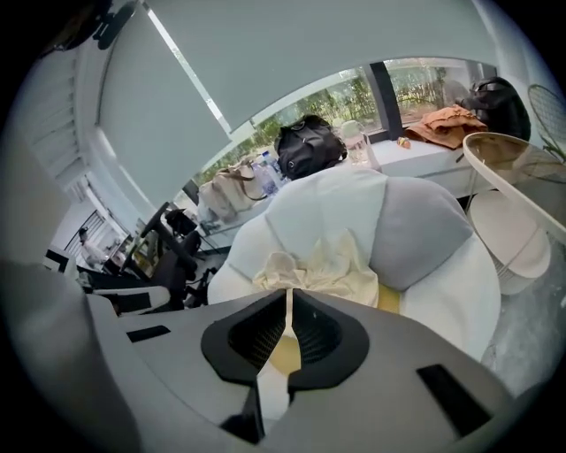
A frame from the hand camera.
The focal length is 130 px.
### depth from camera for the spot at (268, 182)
~65 cm

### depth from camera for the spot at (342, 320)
~6 cm

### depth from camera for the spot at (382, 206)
~35 cm

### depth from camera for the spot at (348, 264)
~40 cm

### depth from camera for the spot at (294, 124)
~64 cm

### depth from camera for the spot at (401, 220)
~29 cm

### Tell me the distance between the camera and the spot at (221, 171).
~72 cm

